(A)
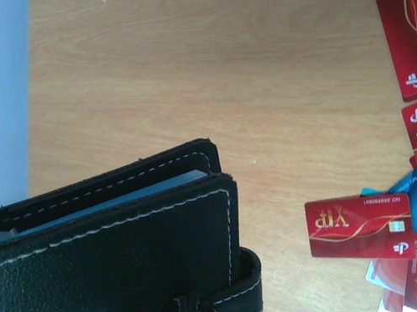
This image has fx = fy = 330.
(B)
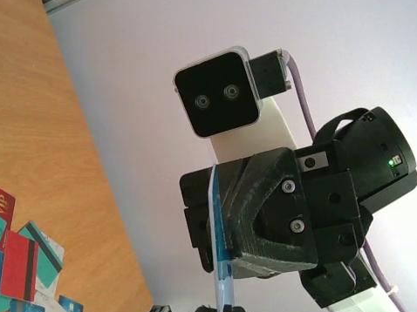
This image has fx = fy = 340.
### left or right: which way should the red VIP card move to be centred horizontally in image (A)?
Left

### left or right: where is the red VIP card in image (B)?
Left

